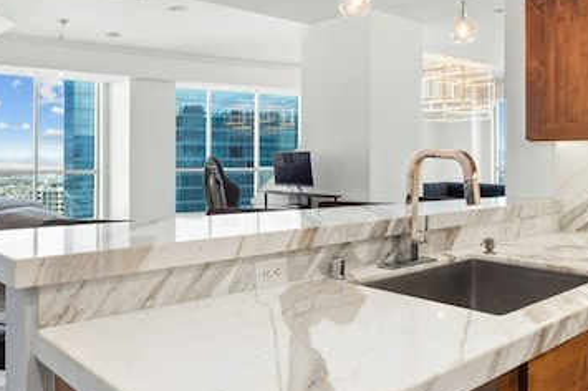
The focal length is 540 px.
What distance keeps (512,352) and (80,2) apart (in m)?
5.66

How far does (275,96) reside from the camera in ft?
36.5

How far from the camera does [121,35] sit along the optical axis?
709cm

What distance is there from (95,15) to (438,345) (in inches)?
240

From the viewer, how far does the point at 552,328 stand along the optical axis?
49.0 inches

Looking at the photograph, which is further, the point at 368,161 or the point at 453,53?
the point at 453,53

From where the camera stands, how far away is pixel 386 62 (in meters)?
6.04

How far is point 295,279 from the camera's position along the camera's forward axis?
1.54 meters

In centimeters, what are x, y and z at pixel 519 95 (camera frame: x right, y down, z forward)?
(108, -49, 273)

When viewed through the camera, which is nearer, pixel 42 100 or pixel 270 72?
pixel 42 100

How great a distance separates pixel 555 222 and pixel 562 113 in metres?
0.55

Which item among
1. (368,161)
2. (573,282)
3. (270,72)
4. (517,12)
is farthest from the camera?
(270,72)

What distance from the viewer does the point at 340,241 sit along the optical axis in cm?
164

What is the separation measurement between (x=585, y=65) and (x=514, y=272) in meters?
0.95

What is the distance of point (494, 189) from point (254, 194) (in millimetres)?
4649

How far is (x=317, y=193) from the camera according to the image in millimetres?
6336

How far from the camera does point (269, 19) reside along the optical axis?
6.52m

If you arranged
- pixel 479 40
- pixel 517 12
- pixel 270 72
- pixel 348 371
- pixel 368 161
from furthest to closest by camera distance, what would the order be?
pixel 270 72 > pixel 479 40 > pixel 368 161 > pixel 517 12 > pixel 348 371

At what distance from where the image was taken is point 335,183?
20.5 ft

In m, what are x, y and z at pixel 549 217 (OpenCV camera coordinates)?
(1.14, 0.10, 2.60)

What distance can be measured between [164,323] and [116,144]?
7962 mm

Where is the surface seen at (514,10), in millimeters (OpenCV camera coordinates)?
(1076, -920, 2768)

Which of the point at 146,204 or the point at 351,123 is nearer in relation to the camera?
the point at 351,123
